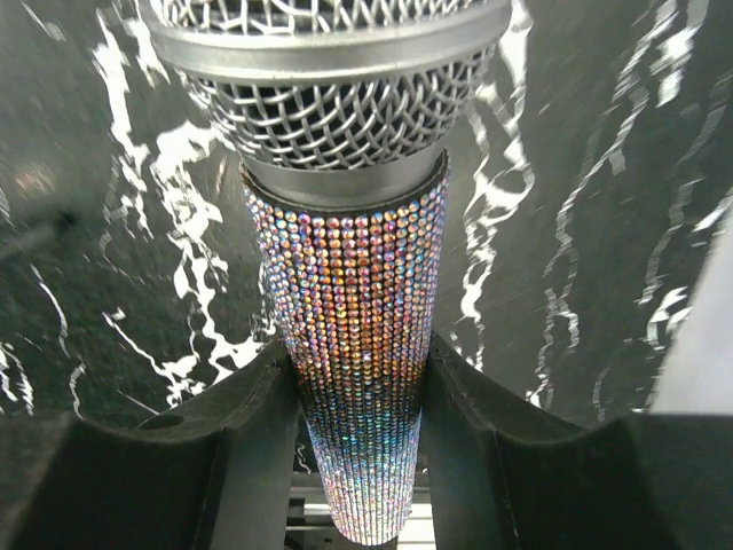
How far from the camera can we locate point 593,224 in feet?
0.706

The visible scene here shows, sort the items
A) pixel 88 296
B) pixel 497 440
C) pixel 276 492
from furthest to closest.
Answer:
pixel 88 296 > pixel 276 492 > pixel 497 440

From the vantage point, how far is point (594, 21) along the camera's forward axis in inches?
6.87

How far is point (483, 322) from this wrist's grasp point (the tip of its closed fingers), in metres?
0.112

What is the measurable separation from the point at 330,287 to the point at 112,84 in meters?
0.156

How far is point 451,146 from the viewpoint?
0.196 meters

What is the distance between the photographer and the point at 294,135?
0.064 meters

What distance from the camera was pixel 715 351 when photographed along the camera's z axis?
0.824 feet

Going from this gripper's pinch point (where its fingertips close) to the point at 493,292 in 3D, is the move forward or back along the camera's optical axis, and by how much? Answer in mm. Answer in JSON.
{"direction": "forward", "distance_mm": 83}

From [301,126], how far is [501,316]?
19.8cm

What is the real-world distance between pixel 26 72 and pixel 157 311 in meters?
0.116

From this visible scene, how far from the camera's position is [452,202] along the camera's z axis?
0.682ft

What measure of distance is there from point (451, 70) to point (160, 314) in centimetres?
21.2

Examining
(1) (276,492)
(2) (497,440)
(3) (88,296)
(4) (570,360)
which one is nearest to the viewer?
(2) (497,440)

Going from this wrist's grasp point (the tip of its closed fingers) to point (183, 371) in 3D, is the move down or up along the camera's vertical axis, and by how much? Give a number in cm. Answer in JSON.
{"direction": "down", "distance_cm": 3.2}

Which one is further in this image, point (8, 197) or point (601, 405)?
point (601, 405)

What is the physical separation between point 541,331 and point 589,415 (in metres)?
0.077

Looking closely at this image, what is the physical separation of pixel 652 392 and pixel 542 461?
0.904 feet

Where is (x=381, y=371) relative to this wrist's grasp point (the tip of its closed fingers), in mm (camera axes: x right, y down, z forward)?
(5, 2, -42)

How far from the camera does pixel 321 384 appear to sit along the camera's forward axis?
0.112 m

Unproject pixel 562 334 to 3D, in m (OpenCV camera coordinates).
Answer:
(0.108, 0.030, 0.246)

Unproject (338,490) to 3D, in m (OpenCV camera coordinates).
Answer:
(-0.010, 0.073, 0.154)

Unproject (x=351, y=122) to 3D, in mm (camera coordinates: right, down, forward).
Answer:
(-2, -22, 62)

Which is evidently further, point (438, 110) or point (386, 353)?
point (386, 353)

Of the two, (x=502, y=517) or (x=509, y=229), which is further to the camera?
(x=509, y=229)

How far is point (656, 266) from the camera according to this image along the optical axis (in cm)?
22.7

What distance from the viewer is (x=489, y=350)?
0.819 feet
